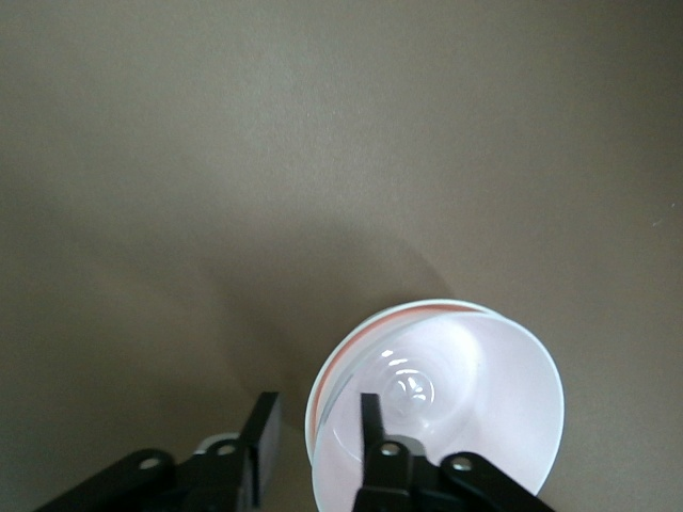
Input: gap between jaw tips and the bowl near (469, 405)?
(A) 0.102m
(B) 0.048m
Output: A
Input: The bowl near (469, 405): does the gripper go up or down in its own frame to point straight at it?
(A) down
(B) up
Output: A
